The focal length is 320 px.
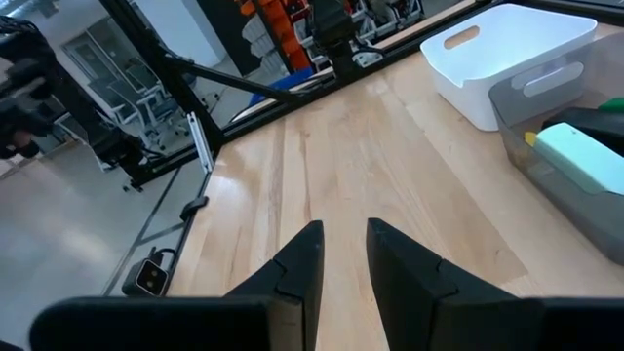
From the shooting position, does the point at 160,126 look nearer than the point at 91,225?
No

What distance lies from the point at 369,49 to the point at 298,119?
8.98 inches

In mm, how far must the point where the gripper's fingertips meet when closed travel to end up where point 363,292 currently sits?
221

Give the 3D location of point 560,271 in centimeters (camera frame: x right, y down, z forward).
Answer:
(19.3, 7.4, 24.2)

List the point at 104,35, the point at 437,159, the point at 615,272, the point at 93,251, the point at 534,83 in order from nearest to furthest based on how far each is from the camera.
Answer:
the point at 615,272 < the point at 534,83 < the point at 437,159 < the point at 93,251 < the point at 104,35

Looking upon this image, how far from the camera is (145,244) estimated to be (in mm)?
2401

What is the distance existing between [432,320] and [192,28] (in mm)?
5423

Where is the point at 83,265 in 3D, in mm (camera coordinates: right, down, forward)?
(-1917, 743, 2595)

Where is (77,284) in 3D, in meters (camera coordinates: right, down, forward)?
(-1.822, 0.832, 2.403)

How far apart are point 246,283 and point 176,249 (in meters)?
0.510

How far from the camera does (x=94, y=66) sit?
4.042m

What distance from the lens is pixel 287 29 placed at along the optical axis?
2.633 metres

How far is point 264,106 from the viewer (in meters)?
0.800

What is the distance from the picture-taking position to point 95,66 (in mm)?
4042

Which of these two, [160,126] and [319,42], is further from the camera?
[160,126]

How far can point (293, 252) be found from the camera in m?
0.078

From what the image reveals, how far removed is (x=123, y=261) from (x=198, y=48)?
3583 mm

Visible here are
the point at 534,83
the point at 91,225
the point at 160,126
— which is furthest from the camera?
the point at 160,126

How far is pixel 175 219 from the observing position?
8.154 feet

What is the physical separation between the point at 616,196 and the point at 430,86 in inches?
15.51

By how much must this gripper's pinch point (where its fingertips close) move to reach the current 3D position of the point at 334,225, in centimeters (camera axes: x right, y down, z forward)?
(1.7, 4.3, 28.6)

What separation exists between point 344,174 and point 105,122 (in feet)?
1.958

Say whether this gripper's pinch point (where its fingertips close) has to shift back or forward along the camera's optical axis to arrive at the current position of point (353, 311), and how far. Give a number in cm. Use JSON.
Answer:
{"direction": "forward", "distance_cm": 18.6}

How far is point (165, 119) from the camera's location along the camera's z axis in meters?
3.599

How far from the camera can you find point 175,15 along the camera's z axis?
4.557 metres

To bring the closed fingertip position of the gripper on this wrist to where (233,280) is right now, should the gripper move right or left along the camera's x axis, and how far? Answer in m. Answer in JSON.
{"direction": "left", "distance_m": 0.113}

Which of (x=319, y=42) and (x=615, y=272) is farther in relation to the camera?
(x=319, y=42)
